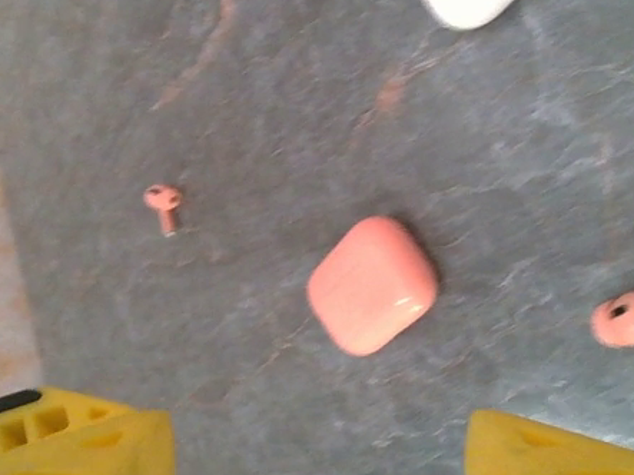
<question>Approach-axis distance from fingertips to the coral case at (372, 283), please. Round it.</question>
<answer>~5 inches.</answer>
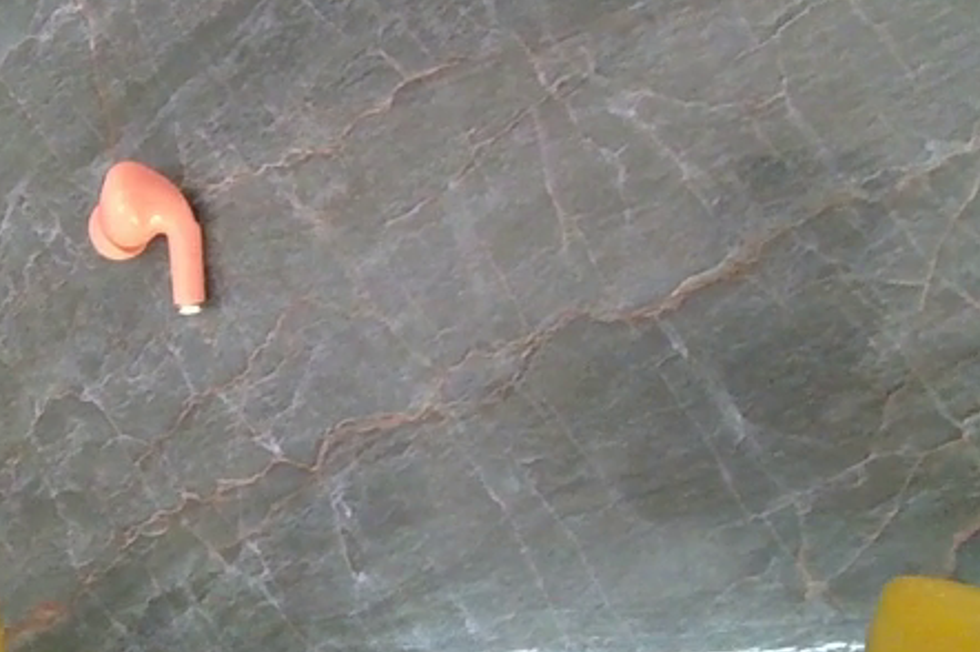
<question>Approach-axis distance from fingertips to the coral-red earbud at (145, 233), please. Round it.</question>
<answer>~4 inches.</answer>
